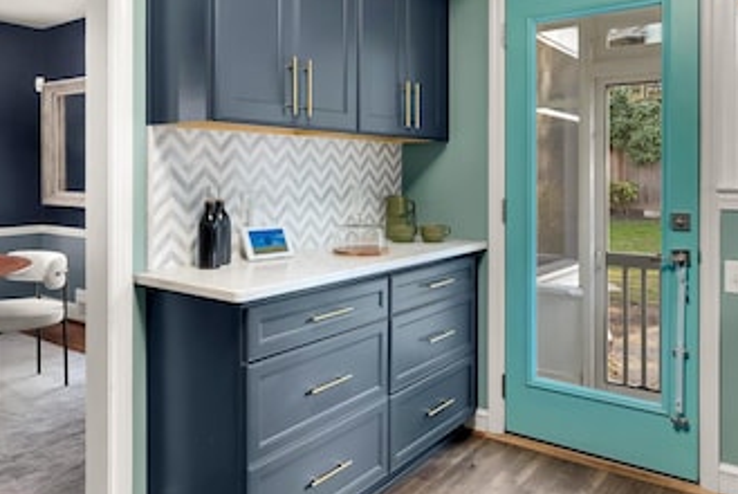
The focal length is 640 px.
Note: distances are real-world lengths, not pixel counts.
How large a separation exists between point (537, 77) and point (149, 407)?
2.09m

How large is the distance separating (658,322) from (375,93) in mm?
1522

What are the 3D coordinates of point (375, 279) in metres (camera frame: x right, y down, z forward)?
(0.03, 0.11, 2.44)

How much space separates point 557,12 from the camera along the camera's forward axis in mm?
2749

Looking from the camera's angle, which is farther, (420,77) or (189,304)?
(420,77)

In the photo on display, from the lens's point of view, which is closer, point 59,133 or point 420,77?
point 420,77

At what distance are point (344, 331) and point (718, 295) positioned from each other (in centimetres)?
148

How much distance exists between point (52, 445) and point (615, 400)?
2553 mm

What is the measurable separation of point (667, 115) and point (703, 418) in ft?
3.99

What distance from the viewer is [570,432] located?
294 cm

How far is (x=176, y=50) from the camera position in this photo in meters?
2.05

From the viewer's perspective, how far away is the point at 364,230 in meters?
3.23

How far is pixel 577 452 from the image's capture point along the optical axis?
2930 millimetres

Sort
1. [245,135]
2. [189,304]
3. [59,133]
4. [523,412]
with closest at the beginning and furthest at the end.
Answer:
1. [189,304]
2. [245,135]
3. [523,412]
4. [59,133]

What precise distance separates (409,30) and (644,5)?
1.01 m

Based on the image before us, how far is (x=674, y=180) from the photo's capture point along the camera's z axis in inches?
100

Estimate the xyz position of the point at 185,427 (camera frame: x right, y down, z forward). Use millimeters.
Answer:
(-578, 559, 2144)

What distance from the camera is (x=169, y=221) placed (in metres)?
2.30

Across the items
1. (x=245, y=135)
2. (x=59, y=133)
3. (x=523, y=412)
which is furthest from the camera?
(x=59, y=133)

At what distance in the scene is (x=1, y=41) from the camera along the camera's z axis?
5291mm

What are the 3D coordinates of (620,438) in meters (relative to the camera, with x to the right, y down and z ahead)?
(1.07, 0.80, 2.81)

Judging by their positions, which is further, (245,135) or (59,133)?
(59,133)

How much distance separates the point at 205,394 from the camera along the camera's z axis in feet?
6.76
